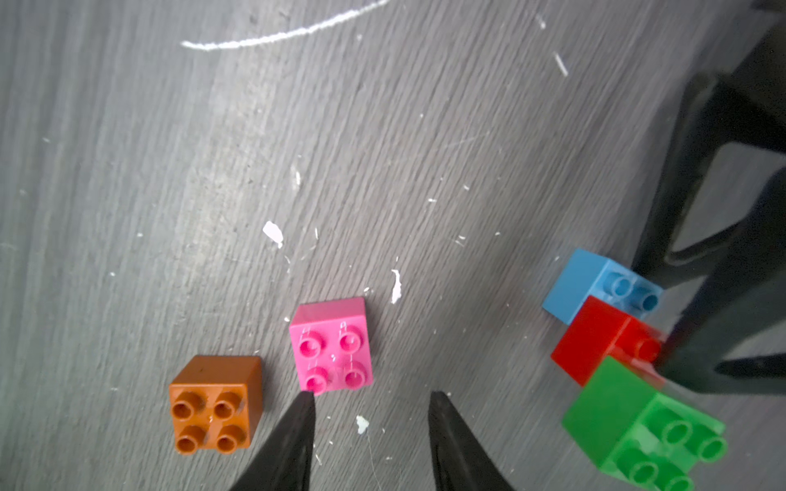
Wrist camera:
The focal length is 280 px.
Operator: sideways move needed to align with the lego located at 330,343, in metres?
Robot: left by 0.022 m
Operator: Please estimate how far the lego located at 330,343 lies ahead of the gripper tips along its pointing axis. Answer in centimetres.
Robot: 2.2 cm
